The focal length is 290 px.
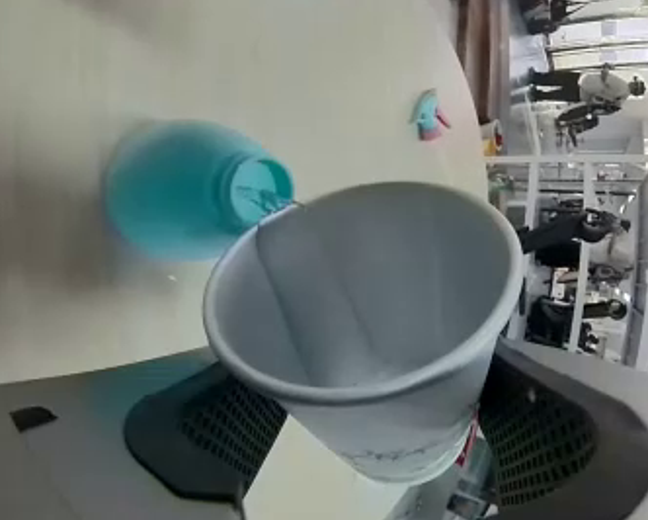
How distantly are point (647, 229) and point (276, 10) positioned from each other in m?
2.276

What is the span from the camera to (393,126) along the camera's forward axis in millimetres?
352

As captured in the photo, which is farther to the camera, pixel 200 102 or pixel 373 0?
pixel 373 0

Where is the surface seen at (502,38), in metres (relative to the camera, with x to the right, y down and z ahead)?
(1.857, -2.328, 2.183)

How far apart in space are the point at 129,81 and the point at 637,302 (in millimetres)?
2512

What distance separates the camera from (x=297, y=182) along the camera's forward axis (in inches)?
10.73

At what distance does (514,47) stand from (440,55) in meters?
3.622

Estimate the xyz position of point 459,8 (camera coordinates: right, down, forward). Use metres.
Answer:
(1.171, -2.262, 1.865)

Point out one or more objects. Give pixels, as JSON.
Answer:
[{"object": "cup", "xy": [369, 305]}, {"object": "teal container", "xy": [176, 192]}]

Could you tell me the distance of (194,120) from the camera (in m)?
0.199

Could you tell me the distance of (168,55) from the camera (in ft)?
0.569

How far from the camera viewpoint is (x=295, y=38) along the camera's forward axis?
0.233 meters

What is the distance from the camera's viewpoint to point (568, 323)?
1993mm

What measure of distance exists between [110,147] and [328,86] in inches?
8.27

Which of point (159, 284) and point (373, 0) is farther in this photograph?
point (373, 0)

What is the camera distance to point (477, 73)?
2000 mm

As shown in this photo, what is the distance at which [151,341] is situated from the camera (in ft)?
0.690

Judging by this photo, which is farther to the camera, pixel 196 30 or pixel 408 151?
pixel 408 151
